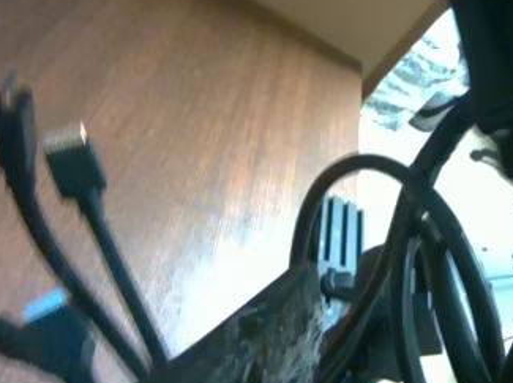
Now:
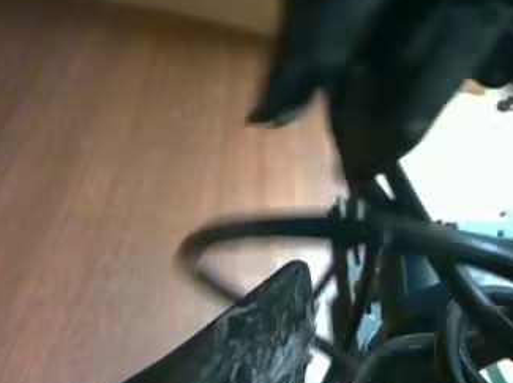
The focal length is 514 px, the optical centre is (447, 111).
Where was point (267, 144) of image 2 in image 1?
[270, 123]
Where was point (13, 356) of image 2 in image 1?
out of view
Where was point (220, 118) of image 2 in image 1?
[235, 89]
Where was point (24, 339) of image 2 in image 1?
[13, 237]
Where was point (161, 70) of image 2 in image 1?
[194, 27]
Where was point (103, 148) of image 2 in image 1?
[125, 83]
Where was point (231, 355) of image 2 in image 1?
on the gripper
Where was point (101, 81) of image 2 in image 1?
[138, 20]
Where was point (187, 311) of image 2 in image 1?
[163, 256]
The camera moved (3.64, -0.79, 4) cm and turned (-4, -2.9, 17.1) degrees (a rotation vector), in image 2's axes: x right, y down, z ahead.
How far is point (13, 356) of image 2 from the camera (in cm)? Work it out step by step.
Match in image 1: out of view, so can't triangulate
Depth ≈ 35.6 cm
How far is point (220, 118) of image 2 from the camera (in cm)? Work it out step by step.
Match in image 1: (235, 89)
Lens distortion: small
Without the rotation = (235, 89) rotated by (4, 2.9, -17.1) degrees = (262, 113)
Shift in x = 262 - 220 = 42 px
Pixels from centre = 262 - 447 = -185 px
Depth = (focal length × move right - pixels from centre × move ahead) / shift = (514 × 3.64 - (-185) × 4) / 42 = (1870.96 - (-740)) / 42 = 2610.96 / 42 = 62.2 cm
